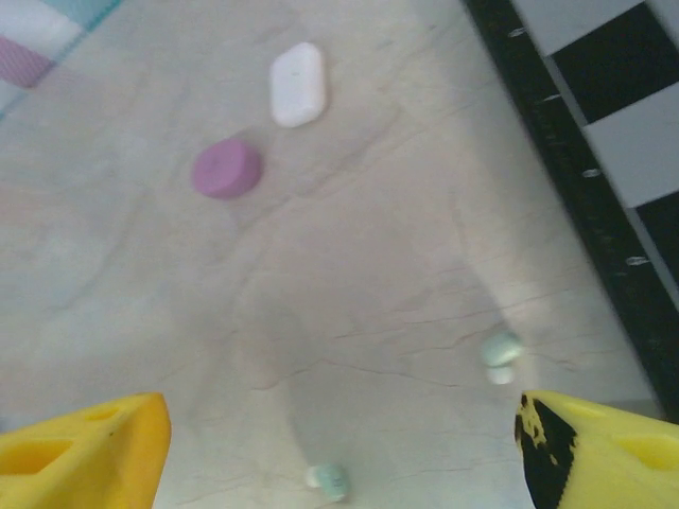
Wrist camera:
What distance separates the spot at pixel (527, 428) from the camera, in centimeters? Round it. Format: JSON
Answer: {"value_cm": 9}
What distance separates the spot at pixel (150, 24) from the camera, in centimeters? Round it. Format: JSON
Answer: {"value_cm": 46}
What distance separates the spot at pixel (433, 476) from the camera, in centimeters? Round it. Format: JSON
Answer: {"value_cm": 23}
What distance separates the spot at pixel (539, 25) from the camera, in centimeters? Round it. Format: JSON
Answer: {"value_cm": 19}
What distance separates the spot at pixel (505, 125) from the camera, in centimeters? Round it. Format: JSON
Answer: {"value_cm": 23}
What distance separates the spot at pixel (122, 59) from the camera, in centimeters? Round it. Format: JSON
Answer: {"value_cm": 48}
